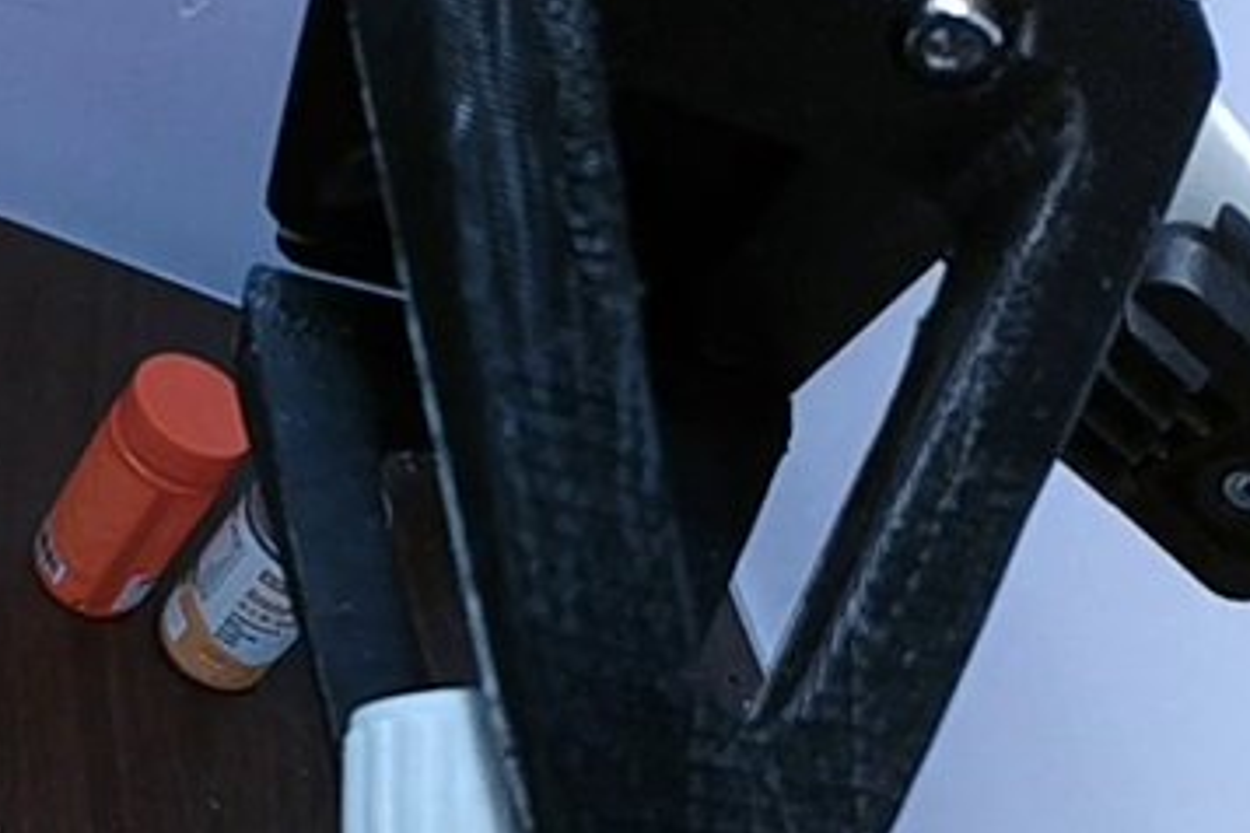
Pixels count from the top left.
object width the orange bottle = 5 cm
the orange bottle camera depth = 41 cm
